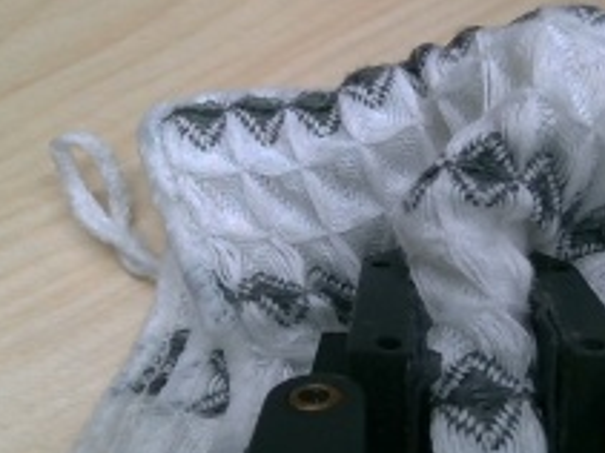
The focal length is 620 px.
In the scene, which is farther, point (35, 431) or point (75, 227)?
point (75, 227)

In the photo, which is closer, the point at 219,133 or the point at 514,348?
the point at 514,348

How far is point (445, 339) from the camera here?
0.268 feet

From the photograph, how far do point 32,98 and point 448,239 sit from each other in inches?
4.44

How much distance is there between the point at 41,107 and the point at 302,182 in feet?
0.276

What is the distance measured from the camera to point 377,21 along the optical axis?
0.171m

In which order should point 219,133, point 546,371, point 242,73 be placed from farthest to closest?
point 242,73 > point 219,133 > point 546,371

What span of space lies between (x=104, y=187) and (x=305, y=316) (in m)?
0.065

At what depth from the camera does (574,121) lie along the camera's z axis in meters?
0.083

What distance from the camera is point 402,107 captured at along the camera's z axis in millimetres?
93

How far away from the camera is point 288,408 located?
0.225 feet

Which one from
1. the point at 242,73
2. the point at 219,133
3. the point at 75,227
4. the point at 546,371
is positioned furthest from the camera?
the point at 242,73

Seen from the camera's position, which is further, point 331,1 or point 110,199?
point 331,1

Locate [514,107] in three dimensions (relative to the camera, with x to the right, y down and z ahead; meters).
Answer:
(0.029, -0.016, 0.083)

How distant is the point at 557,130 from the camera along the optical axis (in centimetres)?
8.3

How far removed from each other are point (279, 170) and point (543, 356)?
48 mm

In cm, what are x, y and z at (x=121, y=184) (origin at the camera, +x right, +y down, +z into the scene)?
(-3.7, -0.8, 14.1)

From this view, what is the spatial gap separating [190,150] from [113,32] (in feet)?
0.271

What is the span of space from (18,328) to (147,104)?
2.31 inches

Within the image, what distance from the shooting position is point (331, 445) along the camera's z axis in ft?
0.202

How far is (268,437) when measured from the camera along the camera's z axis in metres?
0.064

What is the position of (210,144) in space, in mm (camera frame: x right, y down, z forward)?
(-13, -12, 99)

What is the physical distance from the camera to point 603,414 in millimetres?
68
